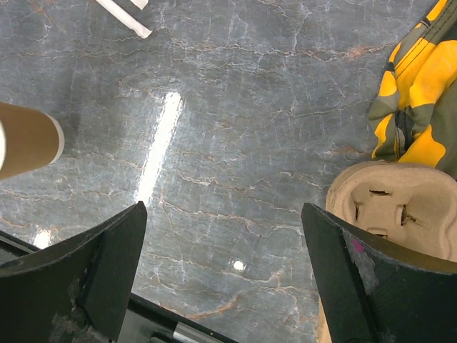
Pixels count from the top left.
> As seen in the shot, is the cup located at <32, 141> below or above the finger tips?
Above.
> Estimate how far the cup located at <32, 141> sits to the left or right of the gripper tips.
Left 7.2 in.
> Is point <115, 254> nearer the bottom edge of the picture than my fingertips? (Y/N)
Y.
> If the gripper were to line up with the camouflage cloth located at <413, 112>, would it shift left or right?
Right.
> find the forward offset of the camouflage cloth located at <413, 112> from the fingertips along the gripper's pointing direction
Approximately 5.1 in.
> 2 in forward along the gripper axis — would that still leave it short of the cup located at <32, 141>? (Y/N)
Y.
